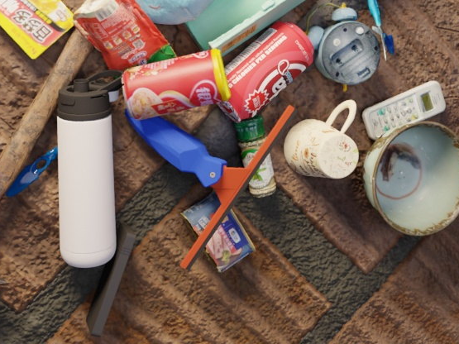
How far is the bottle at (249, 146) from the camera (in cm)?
104.0
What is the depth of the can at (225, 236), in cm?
101.8
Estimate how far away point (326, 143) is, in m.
1.004
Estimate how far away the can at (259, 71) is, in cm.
101.9
